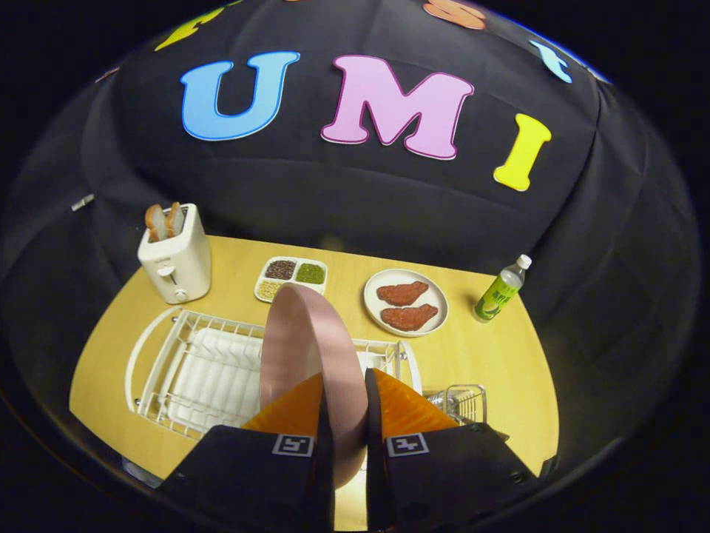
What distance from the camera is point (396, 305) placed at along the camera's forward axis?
1.778ft

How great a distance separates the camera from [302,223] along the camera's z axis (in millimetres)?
681

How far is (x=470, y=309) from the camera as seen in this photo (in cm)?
57.1

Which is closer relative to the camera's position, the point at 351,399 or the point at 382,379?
the point at 351,399

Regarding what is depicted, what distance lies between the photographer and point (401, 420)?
7.9 centimetres

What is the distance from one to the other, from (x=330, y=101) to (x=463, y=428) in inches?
25.31

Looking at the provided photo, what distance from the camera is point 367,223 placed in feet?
2.288

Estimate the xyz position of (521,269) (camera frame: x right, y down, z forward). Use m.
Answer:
(0.359, 0.004, 0.434)

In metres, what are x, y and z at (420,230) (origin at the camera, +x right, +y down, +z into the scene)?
(0.202, -0.128, 0.723)

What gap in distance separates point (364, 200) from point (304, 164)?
196mm

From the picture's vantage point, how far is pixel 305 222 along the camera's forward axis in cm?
68.0

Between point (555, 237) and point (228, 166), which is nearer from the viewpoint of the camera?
point (228, 166)

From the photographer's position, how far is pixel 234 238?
659 mm

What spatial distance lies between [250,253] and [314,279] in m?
0.212

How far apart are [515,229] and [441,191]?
0.371 m

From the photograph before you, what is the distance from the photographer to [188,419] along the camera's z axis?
24.3 cm

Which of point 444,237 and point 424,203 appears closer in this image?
point 424,203
